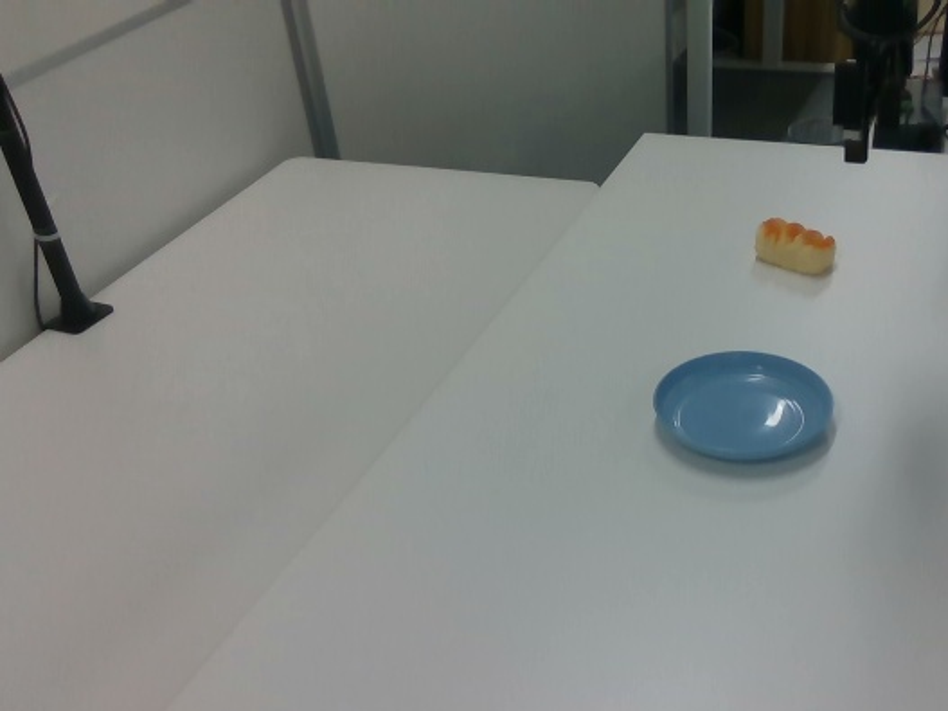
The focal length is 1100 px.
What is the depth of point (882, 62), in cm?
102.7
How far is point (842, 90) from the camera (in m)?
1.01
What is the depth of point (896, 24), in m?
0.99
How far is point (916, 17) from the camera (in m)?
1.01
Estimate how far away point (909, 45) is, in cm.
108.6
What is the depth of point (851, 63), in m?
1.00
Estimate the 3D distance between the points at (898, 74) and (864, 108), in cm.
7.8
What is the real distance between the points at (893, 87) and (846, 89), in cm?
12.2
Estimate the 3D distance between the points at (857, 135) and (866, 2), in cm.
11.9
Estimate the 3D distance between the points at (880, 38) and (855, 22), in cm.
2.7
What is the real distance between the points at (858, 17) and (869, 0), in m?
0.02
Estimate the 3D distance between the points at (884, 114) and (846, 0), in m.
0.15
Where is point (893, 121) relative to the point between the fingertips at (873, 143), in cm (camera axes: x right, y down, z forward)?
2.6, -2.8, 2.2
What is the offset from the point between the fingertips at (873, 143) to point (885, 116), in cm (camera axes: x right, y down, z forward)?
1.9, -3.4, 2.3
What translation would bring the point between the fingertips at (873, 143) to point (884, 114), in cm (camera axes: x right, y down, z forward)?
1.7, -3.5, 2.3
